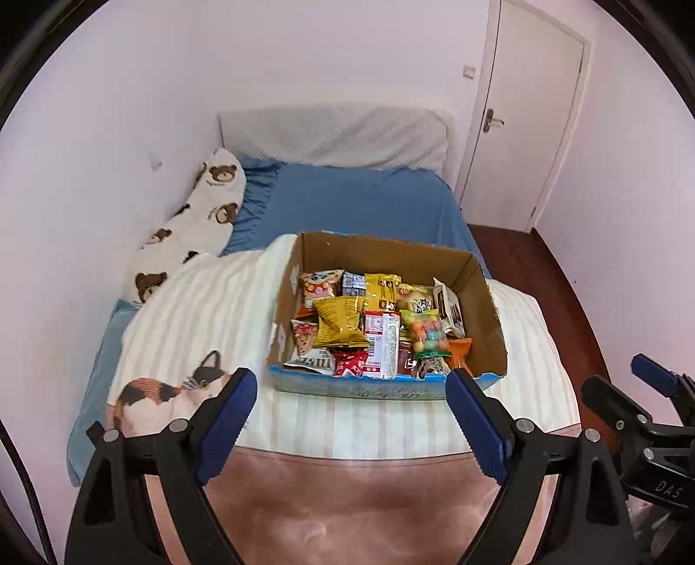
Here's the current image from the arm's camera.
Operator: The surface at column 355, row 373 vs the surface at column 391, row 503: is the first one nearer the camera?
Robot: nope
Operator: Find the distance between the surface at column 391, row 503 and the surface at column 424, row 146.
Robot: 162.9 centimeters
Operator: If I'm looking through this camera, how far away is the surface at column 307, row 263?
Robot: 48.0 centimeters
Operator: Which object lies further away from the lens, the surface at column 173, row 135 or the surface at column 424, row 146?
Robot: the surface at column 424, row 146
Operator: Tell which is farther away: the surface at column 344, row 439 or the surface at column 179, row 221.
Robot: the surface at column 179, row 221
